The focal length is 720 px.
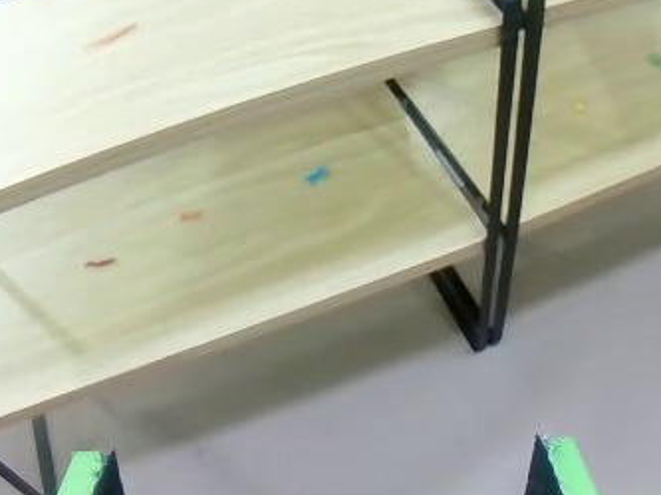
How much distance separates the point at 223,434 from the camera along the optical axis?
599mm

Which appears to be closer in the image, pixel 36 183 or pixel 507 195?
pixel 36 183

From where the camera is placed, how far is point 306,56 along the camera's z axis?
35.5cm

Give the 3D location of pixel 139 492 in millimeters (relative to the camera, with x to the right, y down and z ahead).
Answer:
(-161, 207, 573)

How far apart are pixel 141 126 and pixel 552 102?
36.8 cm

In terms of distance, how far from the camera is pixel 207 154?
583 millimetres

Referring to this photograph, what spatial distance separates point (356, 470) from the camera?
569 mm

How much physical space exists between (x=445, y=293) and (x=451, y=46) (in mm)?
339

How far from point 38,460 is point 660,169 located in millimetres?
585

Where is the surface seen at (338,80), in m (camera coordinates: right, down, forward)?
(0.004, -0.082, 0.350)

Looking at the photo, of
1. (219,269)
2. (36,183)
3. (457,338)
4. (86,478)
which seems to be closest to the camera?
(86,478)

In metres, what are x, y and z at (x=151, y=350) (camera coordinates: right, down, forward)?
(-0.120, 0.069, 0.471)

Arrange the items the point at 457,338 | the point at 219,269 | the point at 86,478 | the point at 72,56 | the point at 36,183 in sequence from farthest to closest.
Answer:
the point at 457,338
the point at 219,269
the point at 72,56
the point at 36,183
the point at 86,478

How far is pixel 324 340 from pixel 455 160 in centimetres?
20.8

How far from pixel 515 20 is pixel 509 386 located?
34.5 cm

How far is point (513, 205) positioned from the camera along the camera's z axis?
0.47m

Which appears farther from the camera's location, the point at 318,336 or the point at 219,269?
the point at 318,336

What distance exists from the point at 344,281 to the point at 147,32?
20.9 centimetres

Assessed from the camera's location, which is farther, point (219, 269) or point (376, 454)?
point (376, 454)

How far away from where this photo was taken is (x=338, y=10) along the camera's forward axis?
0.38 meters

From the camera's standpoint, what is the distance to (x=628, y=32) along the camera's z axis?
24.45 inches

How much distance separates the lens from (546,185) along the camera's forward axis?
51.9 cm

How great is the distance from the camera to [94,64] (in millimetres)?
377
